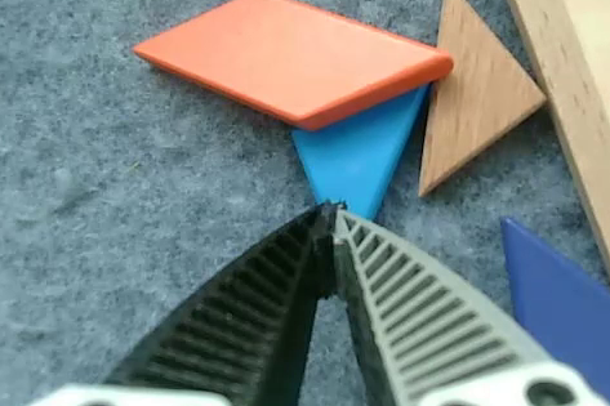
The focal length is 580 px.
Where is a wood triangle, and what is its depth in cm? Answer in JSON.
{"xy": [473, 90], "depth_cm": 12.0}
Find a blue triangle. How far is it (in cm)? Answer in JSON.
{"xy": [359, 155], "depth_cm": 12.4}
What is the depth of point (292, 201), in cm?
13.4
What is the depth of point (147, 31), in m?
0.143
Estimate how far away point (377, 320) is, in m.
0.087
